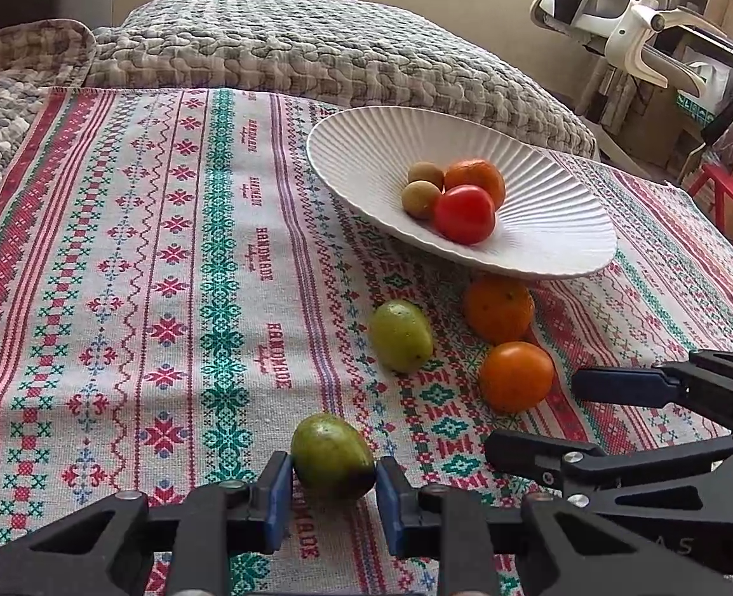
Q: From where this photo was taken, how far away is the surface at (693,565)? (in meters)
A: about 0.055 m
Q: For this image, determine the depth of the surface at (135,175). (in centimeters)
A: about 27.6 cm
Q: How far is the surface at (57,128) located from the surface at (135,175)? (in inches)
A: about 4.2 in
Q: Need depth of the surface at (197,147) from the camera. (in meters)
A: about 0.314 m
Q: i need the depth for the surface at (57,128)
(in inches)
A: about 11.6 in
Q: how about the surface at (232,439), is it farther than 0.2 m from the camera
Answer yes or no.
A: no
